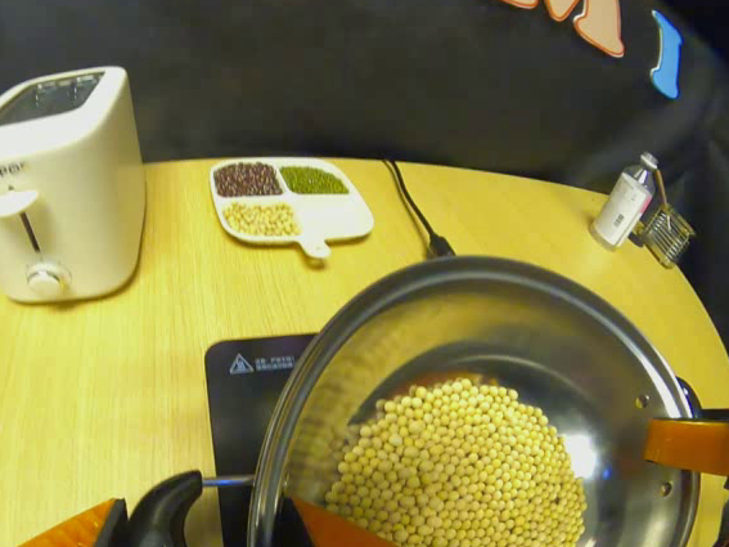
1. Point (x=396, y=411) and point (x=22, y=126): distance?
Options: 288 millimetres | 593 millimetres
288 millimetres
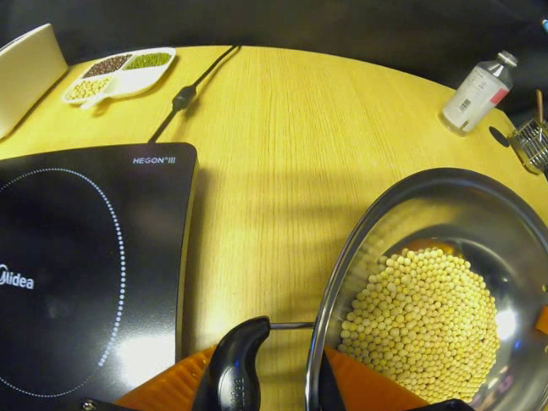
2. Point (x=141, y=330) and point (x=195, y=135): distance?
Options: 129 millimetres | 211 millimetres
211 millimetres
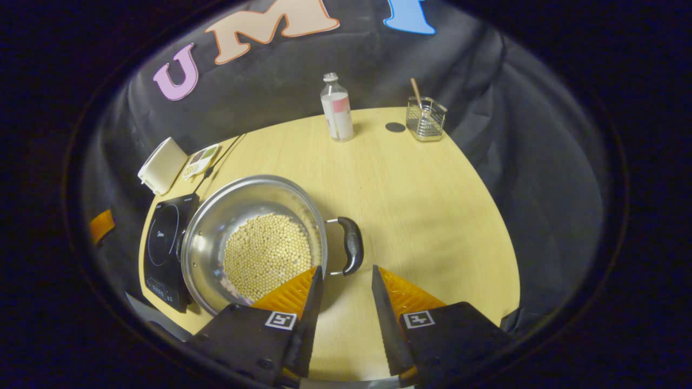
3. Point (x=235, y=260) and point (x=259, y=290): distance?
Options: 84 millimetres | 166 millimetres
84 millimetres
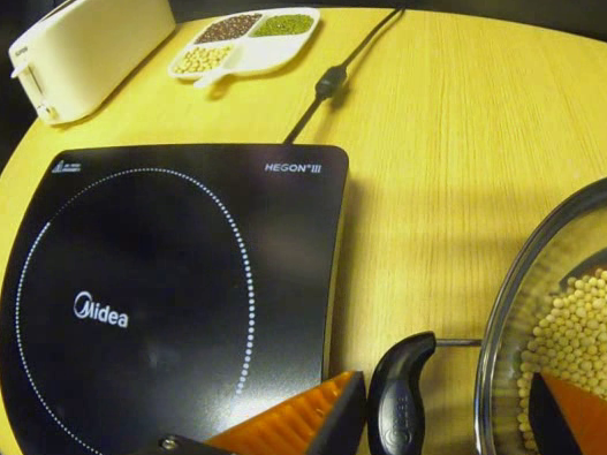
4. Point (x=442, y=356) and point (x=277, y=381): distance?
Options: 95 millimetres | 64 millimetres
95 millimetres
